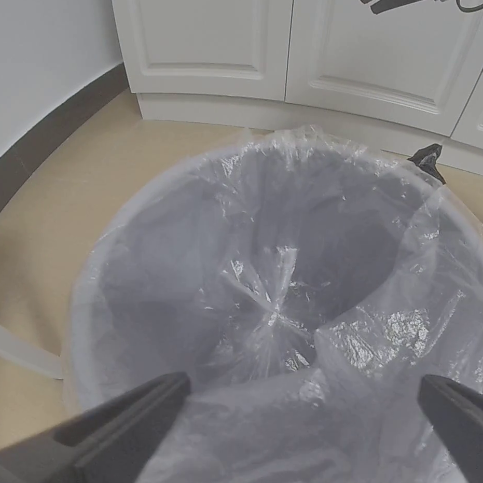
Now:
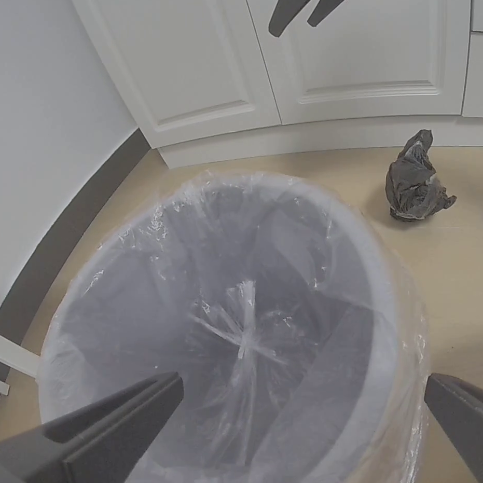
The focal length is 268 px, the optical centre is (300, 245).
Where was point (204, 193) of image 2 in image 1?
[298, 148]
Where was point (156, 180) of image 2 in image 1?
[126, 128]
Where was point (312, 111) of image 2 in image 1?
[319, 97]
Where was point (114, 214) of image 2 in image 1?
[72, 157]
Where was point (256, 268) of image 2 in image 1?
[304, 236]
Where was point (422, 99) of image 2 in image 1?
[421, 114]
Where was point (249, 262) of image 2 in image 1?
[301, 228]
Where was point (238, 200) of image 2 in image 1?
[328, 164]
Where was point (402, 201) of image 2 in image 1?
hidden
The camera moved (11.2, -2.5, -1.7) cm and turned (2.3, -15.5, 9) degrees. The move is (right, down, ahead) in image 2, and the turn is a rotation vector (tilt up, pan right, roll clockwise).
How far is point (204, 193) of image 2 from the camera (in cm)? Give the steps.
Same point in image 1: (298, 148)
Lens distortion: too large to triangulate
Estimated depth ≈ 20.6 cm
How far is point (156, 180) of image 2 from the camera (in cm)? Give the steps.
Same point in image 1: (126, 128)
Lens distortion: too large to triangulate
Estimated depth ≈ 75.1 cm
